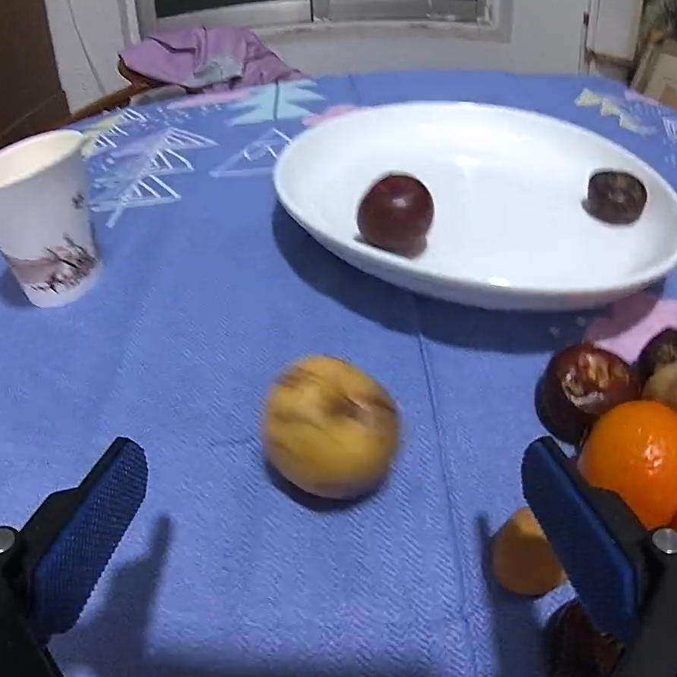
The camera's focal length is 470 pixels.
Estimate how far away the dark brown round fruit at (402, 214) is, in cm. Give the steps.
True size ≈ 3.5 cm
Opposite edges: (362, 200), (430, 224)
Size in pixels = √((430 - 362)² + (224 - 200)²) = 72 px
Distance from the camera = focal length × true size / size in pixels = 470 × 3.5 / 72 = 22.8 cm
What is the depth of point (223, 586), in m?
0.12
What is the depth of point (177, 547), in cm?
13.3
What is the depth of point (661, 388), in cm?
13.3
